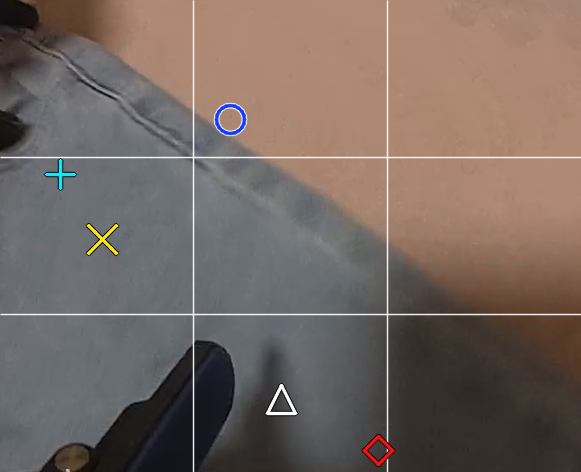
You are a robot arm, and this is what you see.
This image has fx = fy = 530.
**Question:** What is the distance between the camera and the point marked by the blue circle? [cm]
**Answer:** Roughly 16.6 centimetres from the viewpoint.

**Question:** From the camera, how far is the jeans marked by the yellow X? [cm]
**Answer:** I'd estimate 15.7 centimetres.

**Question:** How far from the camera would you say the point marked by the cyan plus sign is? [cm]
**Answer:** The point marked by the cyan plus sign sits about 17.0 centimetres away.

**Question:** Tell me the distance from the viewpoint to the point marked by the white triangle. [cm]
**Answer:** It's roughly 13.1 centimetres from the lens.

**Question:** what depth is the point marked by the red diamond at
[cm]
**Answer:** The camera is 12.0 centimetres from the point marked by the red diamond.

